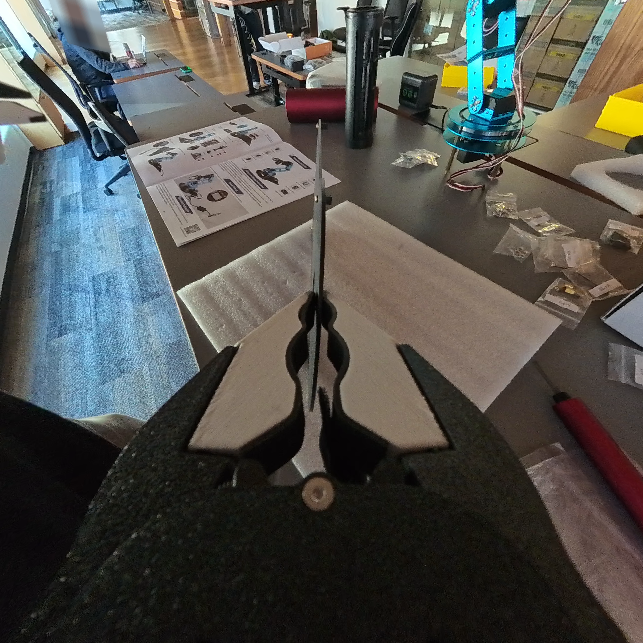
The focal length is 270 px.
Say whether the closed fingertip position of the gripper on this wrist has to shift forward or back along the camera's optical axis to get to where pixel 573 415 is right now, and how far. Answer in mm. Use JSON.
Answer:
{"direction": "forward", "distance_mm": 53}

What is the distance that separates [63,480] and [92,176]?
3969 millimetres

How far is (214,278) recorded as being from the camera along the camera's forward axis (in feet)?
1.102

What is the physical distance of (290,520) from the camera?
1.89 inches

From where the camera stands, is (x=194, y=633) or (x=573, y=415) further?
(x=573, y=415)

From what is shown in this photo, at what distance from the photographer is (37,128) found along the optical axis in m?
3.323

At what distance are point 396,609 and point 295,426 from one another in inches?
1.53

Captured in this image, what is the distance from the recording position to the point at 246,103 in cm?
179.6

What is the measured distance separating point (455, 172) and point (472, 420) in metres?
0.492

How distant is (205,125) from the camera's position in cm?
157.0

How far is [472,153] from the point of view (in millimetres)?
432

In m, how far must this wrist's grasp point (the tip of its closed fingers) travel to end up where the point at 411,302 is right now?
0.175

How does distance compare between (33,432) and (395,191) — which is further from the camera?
(395,191)

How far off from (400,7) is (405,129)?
533.9cm

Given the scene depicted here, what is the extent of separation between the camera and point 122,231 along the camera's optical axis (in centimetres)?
230.9

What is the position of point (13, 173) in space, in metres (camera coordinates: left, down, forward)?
(3.112, -1.491, 2.726)

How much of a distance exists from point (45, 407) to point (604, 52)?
3.830m

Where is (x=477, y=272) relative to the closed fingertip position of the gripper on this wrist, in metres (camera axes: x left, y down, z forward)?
(-0.186, -0.044, 0.168)

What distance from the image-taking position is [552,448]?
20.6cm

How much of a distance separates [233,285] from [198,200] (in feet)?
0.743

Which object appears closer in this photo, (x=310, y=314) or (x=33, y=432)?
(x=310, y=314)

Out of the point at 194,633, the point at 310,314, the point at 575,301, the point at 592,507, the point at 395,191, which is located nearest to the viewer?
the point at 194,633

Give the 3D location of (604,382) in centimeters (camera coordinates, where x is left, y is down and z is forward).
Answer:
(-24.4, 5.3, 23.3)

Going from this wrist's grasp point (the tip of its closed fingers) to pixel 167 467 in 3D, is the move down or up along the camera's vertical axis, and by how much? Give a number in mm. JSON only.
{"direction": "down", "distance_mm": 47}

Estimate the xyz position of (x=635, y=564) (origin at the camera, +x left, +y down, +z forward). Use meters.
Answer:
(-0.193, 0.150, 0.166)

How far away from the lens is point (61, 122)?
369.5 cm

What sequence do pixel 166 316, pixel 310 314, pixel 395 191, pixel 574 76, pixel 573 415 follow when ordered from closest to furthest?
pixel 310 314, pixel 573 415, pixel 395 191, pixel 166 316, pixel 574 76
